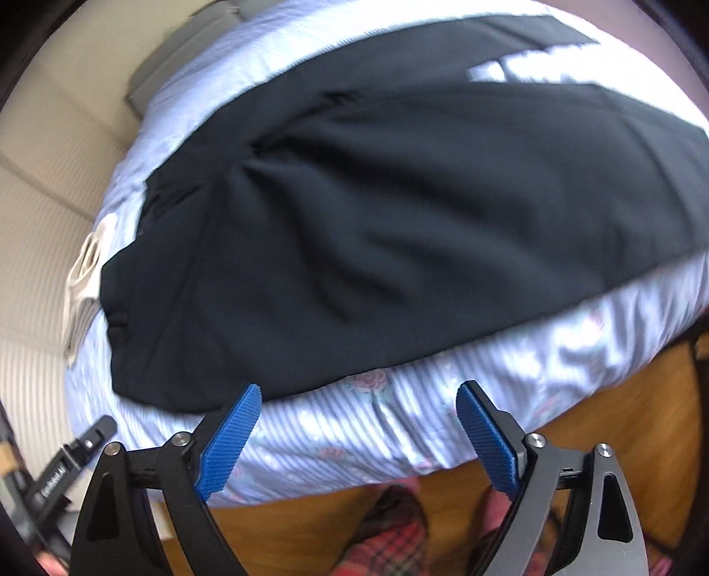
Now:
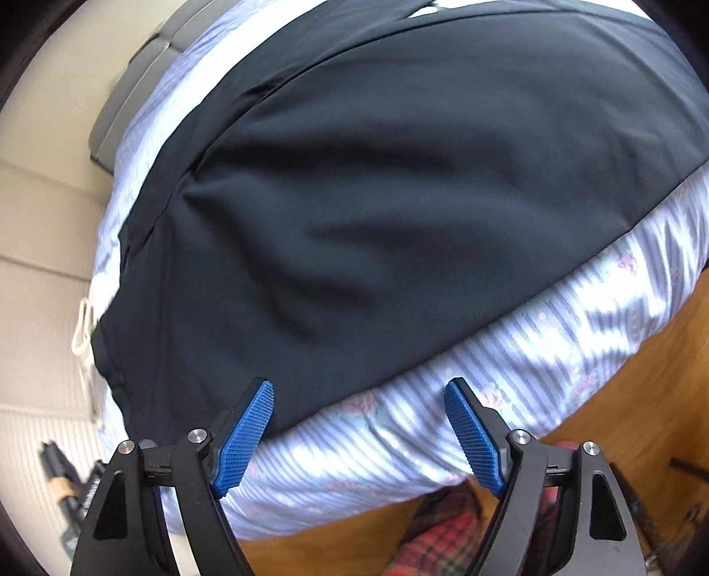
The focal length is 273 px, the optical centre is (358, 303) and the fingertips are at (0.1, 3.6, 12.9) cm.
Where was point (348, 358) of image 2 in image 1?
[375, 340]
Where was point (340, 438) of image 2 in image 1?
[345, 408]
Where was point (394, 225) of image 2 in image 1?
[432, 248]
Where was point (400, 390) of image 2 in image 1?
[407, 374]
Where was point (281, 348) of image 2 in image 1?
[316, 322]
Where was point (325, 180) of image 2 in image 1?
[384, 197]
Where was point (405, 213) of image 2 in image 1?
[442, 241]
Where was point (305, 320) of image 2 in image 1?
[345, 303]
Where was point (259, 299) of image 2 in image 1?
[303, 277]
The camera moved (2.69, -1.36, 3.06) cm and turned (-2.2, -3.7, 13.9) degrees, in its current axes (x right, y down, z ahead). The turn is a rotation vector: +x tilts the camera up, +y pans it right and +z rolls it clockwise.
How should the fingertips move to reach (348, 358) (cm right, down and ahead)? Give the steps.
In image 1: (375, 340)
Lens distortion: small
Without the rotation = (375, 340) rotated by (2.2, 3.7, -13.9) degrees = (400, 322)
Parallax in x = 400 - 348 = 52 px
Pixels from centre = 400 - 358 = 42 px
Depth = (focal length · move right - pixels from centre · move ahead) / parallax = (273 · 2.69 - 42 · 3.06) / 52 = (734.37 - 128.52) / 52 = 605.85 / 52 = 11.7 cm
Right of the camera = (x - centre x) · depth / focal length = (348 - 358) · 11.7 / 273 = -0.4 cm
Down from the camera = (y - centre y) · depth / focal length = (358 - 303) · 11.7 / 273 = 2.4 cm
From the fingertips = (right, down, depth) - fingertips = (-0.4, 2.4, 11.7) - (0.1, 3.6, 12.9) = (-0.5, -1.2, -1.2) cm
Between the fingers? maybe
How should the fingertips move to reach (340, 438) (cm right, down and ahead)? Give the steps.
In image 1: (345, 408)
Lens distortion: small
Without the rotation = (345, 408) rotated by (2.2, 3.7, -13.9) degrees = (387, 394)
Parallax in x = 387 - 340 = 47 px
Pixels from centre = 387 - 358 = 29 px
Depth = (focal length · move right - pixels from centre · move ahead) / parallax = (273 · 2.69 - 29 · 3.06) / 47 = (734.37 - 88.74) / 47 = 645.63 / 47 = 13.7 cm
Right of the camera ≈ -1.0 cm
Down from the camera ≈ 7.5 cm
From the fingertips = (right, down, depth) - fingertips = (-1.0, 7.5, 13.7) - (0.1, 3.6, 12.9) = (-1.1, 3.9, 0.8) cm
Between the fingers? no
